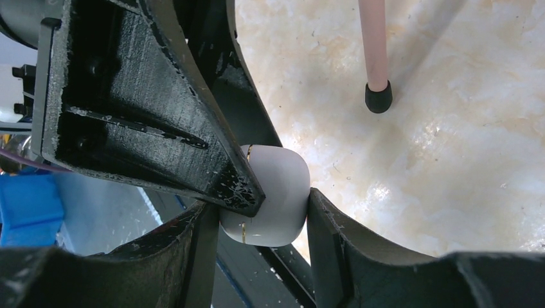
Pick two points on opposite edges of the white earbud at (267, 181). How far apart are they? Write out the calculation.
Actual size ≈ 4.8 cm
Edge pixels: (258, 245), (273, 147)
Size in pixels = √((273 - 258)² + (245 - 147)²) = 99 px
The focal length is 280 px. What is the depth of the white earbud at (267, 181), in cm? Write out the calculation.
Distance = focal length · actual size / size in pixels = 280 · 4.8 / 99 = 13.6 cm
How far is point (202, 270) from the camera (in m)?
0.10
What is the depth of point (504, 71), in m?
0.18
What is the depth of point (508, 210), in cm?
17.8
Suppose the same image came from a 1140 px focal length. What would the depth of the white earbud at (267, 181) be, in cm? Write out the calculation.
Distance = focal length · actual size / size in pixels = 1140 · 4.8 / 99 = 55.3 cm
